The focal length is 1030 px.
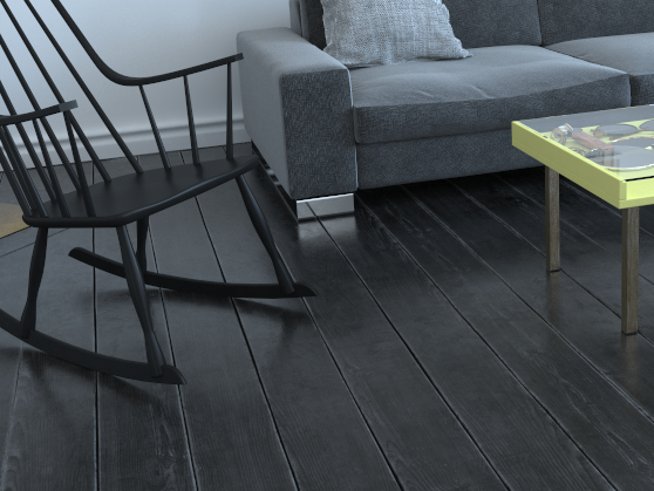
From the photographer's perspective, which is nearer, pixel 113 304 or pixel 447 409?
pixel 447 409

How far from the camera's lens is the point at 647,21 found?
408cm

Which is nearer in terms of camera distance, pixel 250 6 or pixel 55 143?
pixel 55 143

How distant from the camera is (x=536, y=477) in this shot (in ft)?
6.07

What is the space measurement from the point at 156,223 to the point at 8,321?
883mm

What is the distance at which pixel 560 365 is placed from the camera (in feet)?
7.36

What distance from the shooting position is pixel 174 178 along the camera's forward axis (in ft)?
8.23

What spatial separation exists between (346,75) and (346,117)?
0.13m

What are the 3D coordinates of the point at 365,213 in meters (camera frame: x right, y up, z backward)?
(0.12, 0.10, -3.33)

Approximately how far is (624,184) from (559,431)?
1.78ft

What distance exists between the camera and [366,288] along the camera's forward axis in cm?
274

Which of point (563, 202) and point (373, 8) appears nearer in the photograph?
point (563, 202)

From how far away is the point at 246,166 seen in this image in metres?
2.50

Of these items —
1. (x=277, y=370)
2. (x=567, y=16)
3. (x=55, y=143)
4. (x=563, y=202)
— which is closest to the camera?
(x=277, y=370)

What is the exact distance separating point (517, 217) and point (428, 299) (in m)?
0.67

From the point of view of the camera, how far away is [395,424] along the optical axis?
2.07 metres

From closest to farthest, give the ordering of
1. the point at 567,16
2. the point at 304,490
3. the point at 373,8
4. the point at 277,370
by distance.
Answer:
the point at 304,490 < the point at 277,370 < the point at 373,8 < the point at 567,16

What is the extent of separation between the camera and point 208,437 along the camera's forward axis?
2.09m

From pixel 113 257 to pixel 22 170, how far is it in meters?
0.81

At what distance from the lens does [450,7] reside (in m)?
3.91

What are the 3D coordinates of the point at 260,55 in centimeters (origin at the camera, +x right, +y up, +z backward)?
(-23, 65, -351)

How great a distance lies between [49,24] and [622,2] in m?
2.27

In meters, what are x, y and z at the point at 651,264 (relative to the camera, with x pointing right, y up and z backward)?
(0.87, -0.05, -2.74)
